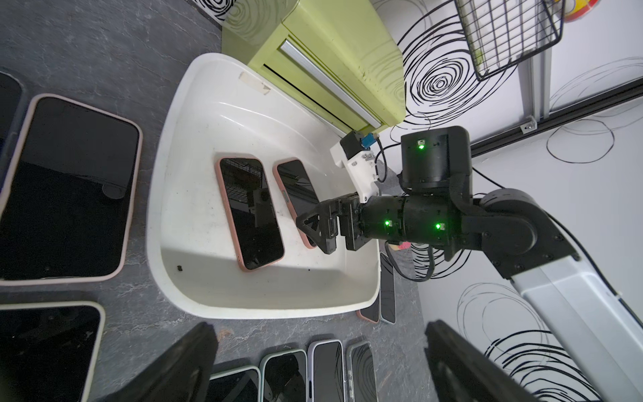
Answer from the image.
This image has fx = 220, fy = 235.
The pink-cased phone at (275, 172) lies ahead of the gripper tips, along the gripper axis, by 29 centimetres.
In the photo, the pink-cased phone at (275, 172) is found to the left of the gripper.
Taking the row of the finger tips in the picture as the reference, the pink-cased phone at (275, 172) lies above it.
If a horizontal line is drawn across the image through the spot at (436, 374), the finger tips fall above it.
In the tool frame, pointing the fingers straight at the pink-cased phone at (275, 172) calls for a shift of 7 centimetres left and 4 centimetres down.
